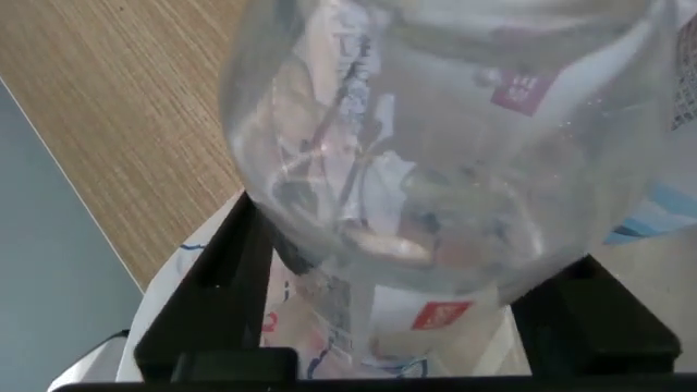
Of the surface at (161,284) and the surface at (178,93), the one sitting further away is the surface at (178,93).
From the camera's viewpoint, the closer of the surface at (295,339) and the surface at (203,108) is the surface at (295,339).
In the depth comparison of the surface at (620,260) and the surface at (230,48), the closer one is the surface at (620,260).
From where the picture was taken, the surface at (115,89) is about 24 centimetres away.
